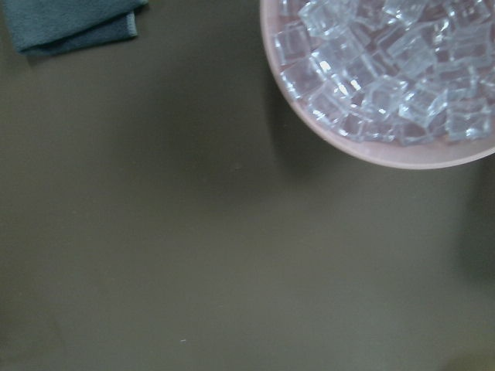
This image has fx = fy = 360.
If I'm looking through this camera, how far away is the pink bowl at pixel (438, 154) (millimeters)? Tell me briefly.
Maybe 237 millimetres.
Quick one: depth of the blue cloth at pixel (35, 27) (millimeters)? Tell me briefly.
Approximately 323 millimetres.
